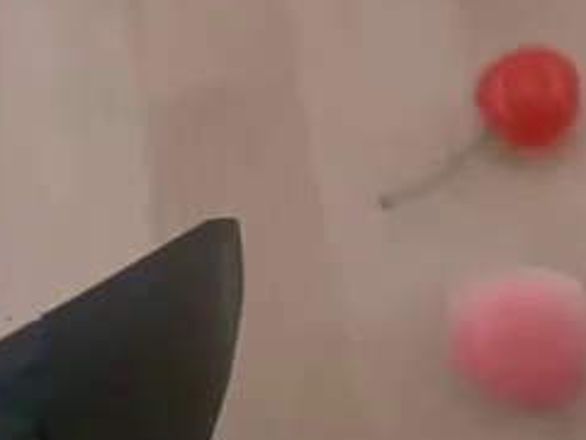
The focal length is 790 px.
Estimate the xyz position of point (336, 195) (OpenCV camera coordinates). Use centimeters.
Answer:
(1.2, -0.7, 20.6)

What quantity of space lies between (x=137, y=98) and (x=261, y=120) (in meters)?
0.040

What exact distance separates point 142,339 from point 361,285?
127mm

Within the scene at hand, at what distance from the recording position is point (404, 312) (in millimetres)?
194

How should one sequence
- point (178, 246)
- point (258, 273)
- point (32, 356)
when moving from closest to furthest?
point (32, 356), point (178, 246), point (258, 273)

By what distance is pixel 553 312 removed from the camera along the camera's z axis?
16.4 cm

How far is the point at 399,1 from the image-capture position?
0.696 ft

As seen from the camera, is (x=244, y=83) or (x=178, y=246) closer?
(x=178, y=246)

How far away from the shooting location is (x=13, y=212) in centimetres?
24.1

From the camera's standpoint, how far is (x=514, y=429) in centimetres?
18.0

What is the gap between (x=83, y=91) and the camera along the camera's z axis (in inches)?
9.52

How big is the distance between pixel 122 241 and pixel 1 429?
0.551 feet

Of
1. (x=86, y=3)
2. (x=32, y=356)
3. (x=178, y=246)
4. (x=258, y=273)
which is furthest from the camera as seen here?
(x=86, y=3)

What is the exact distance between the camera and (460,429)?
184 millimetres

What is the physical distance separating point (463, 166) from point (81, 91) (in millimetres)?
117

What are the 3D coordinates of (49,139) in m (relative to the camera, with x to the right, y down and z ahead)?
(-0.070, -0.024, 0.242)

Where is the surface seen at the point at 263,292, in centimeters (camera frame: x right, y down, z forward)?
(-0.7, 1.8, 20.8)

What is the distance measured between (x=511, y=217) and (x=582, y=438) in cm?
5.3

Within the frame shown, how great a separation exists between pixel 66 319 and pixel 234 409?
0.132 m

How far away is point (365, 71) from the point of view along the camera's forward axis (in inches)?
8.31

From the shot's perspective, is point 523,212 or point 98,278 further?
point 98,278

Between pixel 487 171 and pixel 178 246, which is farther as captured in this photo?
pixel 487 171

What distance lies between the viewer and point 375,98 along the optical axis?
208mm
